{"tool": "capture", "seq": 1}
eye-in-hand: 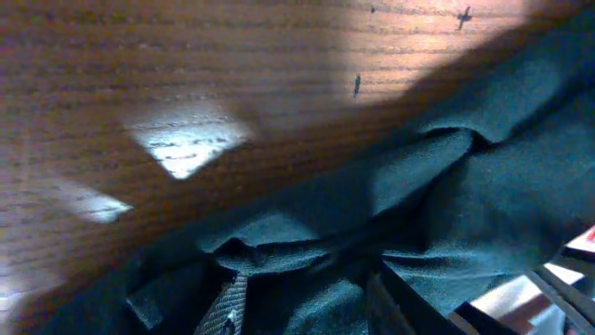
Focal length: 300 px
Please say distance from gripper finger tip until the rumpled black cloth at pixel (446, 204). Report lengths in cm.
around 5.7 centimeters

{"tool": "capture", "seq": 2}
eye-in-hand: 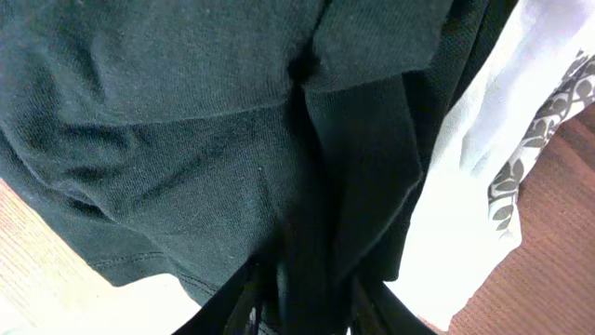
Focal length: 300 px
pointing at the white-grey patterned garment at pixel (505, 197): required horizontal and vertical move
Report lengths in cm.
9.1 centimeters to the right, 0.3 centimeters up

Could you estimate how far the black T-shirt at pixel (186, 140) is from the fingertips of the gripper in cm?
around 5.3 centimeters

